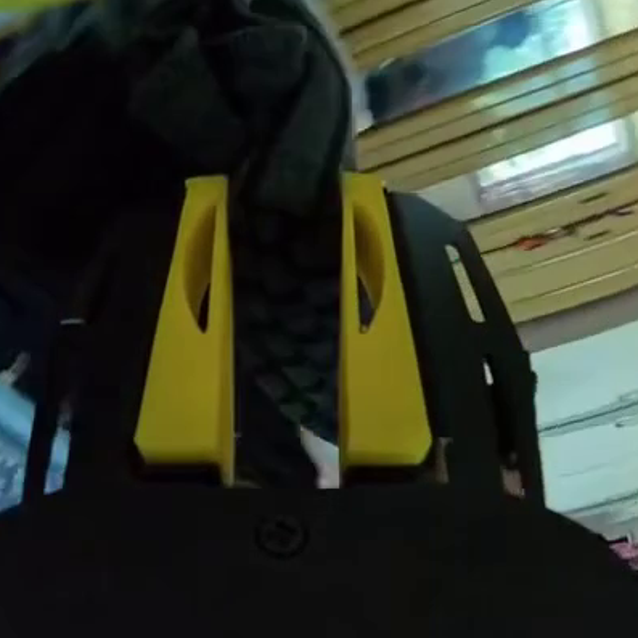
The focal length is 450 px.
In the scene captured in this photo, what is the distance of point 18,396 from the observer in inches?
14.05

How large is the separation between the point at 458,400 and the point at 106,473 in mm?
57

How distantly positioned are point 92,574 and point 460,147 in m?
1.39

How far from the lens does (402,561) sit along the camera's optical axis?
0.180ft

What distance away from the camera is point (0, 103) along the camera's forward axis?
0.23m

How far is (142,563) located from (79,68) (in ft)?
1.02

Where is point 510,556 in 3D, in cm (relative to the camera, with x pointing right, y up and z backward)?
(2.5, -3.3, -5.6)

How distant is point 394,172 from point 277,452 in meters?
1.14

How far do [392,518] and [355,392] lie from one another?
24mm

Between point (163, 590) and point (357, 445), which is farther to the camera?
point (357, 445)

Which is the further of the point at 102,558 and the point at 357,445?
the point at 357,445

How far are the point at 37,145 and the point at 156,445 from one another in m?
0.26

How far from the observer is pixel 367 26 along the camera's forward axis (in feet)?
3.34

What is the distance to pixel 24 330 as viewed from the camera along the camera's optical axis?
10.41 inches

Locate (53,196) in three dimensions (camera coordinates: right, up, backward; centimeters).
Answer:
(-16.0, 6.7, -23.7)

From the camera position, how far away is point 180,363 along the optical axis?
0.08 m

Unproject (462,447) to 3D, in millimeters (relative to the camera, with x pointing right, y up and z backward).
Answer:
(23, -21, -72)

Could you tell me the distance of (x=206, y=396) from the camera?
7.4 centimetres

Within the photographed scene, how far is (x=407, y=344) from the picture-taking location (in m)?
0.08

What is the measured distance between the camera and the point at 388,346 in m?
0.08
